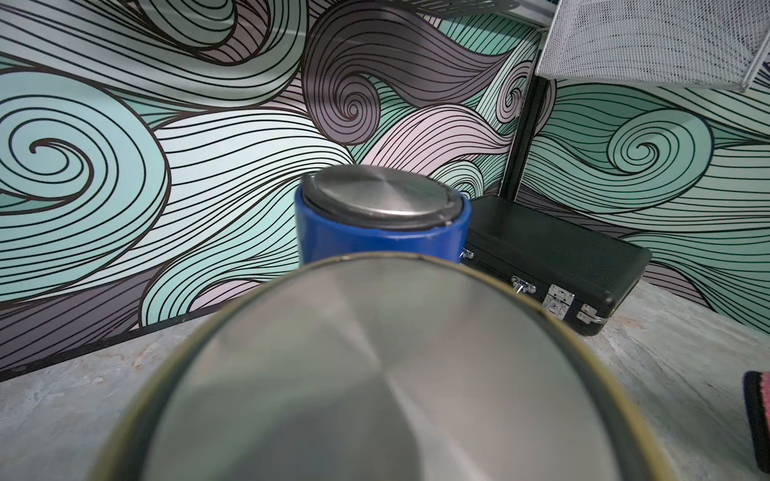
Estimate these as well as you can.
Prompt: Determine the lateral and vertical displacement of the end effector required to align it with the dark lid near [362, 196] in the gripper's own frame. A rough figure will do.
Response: 1 centimetre left and 6 centimetres up.

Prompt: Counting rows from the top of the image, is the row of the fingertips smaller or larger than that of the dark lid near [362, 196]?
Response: The row number is larger for the fingertips.

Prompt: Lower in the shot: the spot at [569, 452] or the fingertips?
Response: In the shot, the spot at [569, 452] appears lower than the fingertips.

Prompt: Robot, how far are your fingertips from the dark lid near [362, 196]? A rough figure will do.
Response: 7 centimetres.

